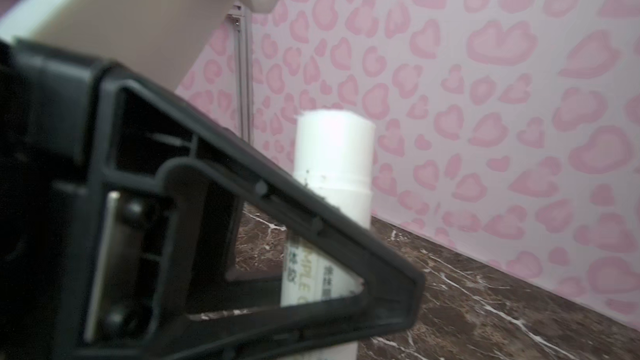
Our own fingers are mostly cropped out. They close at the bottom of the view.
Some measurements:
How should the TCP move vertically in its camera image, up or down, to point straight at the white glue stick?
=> up
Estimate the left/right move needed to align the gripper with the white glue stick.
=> 0.3in right
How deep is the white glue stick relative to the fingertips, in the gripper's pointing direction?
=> about 0.4in
